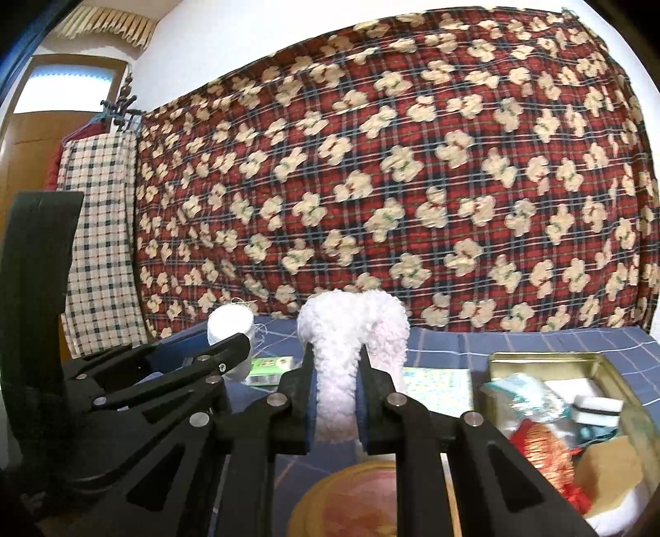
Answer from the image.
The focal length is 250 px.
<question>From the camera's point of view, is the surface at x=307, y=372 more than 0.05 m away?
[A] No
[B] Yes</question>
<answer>[B]</answer>
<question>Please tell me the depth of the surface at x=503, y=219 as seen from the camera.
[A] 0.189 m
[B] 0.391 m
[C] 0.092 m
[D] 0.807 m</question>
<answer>[B]</answer>
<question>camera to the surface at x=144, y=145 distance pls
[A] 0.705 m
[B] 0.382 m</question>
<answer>[A]</answer>
